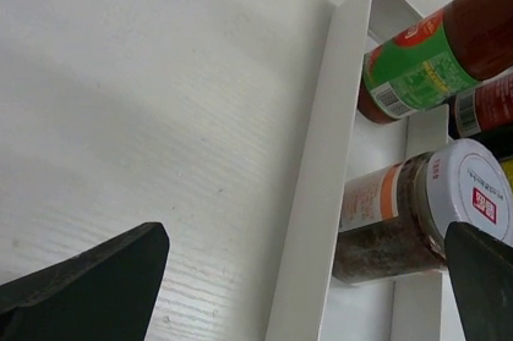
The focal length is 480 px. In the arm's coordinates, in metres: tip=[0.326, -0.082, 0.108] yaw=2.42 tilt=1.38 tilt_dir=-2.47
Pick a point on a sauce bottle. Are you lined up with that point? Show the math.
Sauce bottle: at (501, 21)
Going straight down, the gripper lands at: (166, 283)
Gap right in the picture: about 0.116 m
Gap up in the picture: about 0.141 m
Picture right, in the arm's axes = (cos(yaw), sin(yaw)) = (cos(2.42), sin(2.42)) = (-0.751, 0.661)
Picture up, in the arm's axes = (-sin(yaw), cos(yaw)) = (-0.661, -0.751)
Move = gap right * picture right + gap up * picture up = 0.116 * (-0.751, 0.661) + 0.141 * (-0.661, -0.751) = (-0.180, -0.029) m
Goal = tip + move = (0.326, -0.082) + (-0.180, -0.029) = (0.146, -0.111) m
Distance to move = sqrt((-0.180)^2 + (-0.029)^2) = 0.182 m
Lined up (within 0.02 m)? 0.182 >= 0.02, so no
